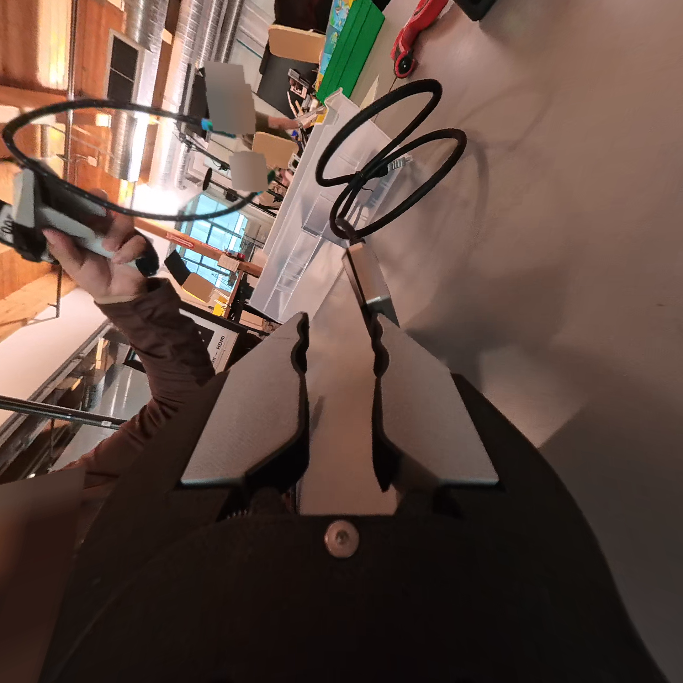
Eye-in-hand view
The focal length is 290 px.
The picture puts the spot at pixel (628, 67) at a depth of 0.141 metres.
From the lens, the spot at pixel (114, 112) is about 3.475 metres away.
From the look of it, the spot at pixel (583, 96) is 0.158 metres from the camera.
The distance separating the spot at pixel (168, 380) and the spot at pixel (628, 67) is roughly 0.594 metres.
